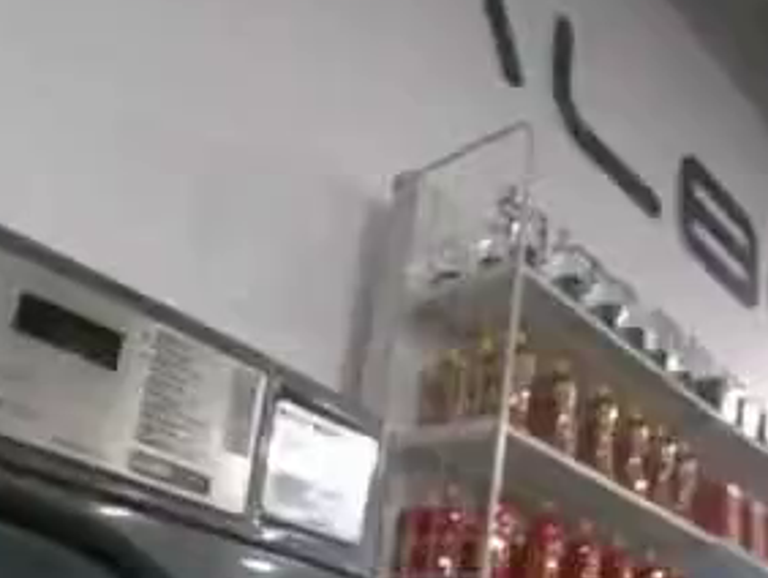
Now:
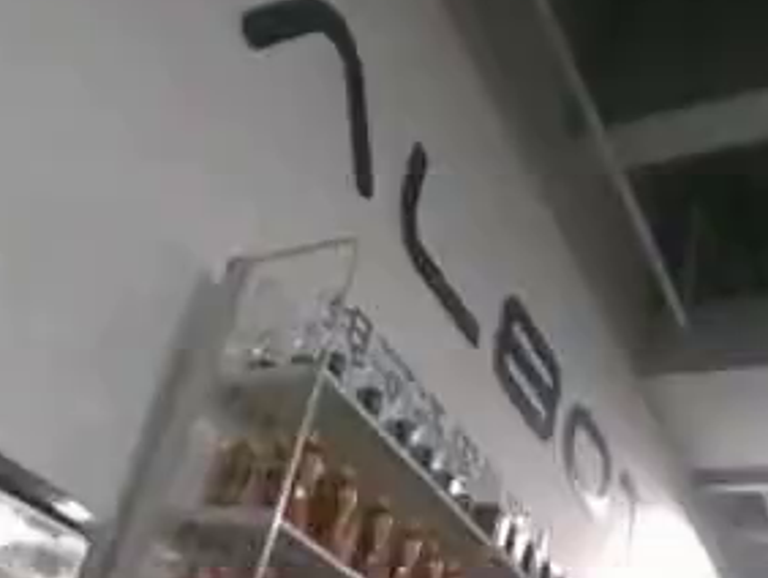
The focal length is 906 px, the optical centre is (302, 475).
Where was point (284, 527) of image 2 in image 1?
[512, 433]
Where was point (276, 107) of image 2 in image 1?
[410, 12]
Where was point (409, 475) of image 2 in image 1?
[625, 360]
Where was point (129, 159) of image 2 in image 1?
[280, 99]
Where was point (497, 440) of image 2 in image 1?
[697, 313]
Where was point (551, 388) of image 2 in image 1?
[747, 246]
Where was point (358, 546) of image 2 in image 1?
[583, 442]
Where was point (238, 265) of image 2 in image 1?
[406, 180]
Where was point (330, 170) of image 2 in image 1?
[474, 64]
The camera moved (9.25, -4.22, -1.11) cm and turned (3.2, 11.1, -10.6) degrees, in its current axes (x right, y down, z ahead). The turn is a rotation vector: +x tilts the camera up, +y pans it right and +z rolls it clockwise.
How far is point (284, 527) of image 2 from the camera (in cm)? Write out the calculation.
Same point in image 1: (512, 433)
Lens distortion: small
Corrected for the turn = (512, 433) rotated by (-3.2, -11.1, 10.6) degrees = (333, 506)
Disparity in x = 333 − 284 = 49 px
Pixels from centre = 333 − 302 = 31 px
Depth = (focal length × move right − pixels from centre × move ahead) / disparity = (906 × 9.25 − 31 × (-1.11)) / 49 = (8380.5 − (-34.41)) / 49 = 8414.91 / 49 = 171.7 cm
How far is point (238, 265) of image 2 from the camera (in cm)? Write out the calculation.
Same point in image 1: (406, 180)
Lens distortion: small
Corrected for the turn = (406, 180) rotated by (-3.2, -11.1, 10.6) degrees = (277, 245)
Disparity in x = 277 − 238 = 39 px
Pixels from centre = 277 − 302 = -25 px
Depth = (focal length × move right − pixels from centre × move ahead) / disparity = (906 × 9.25 − (-25) × (-1.11)) / 39 = (8380.5 − 27.75) / 39 = 8352.75 / 39 = 214.2 cm
